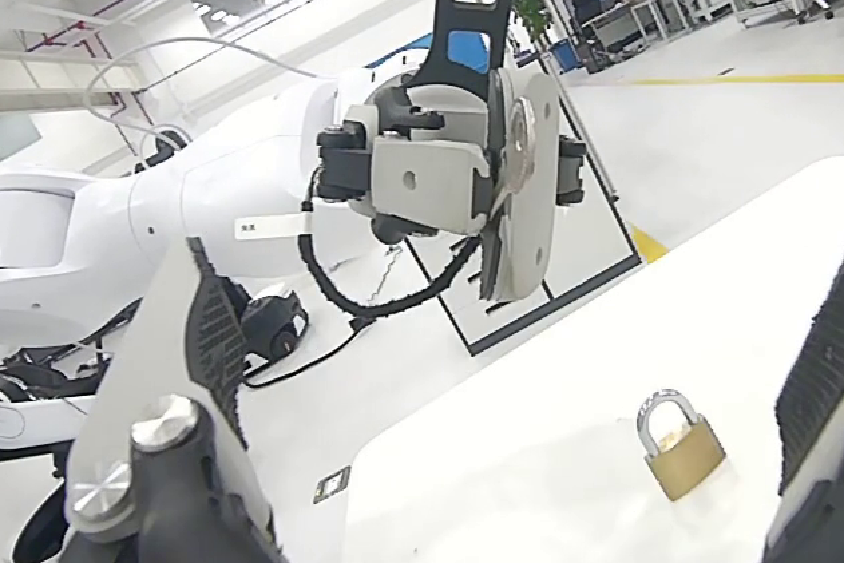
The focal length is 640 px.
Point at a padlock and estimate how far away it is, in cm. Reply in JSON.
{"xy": [685, 454], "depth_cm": 38.1}
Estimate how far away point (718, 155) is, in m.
3.214
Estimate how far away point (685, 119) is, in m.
4.119
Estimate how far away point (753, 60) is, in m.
4.580
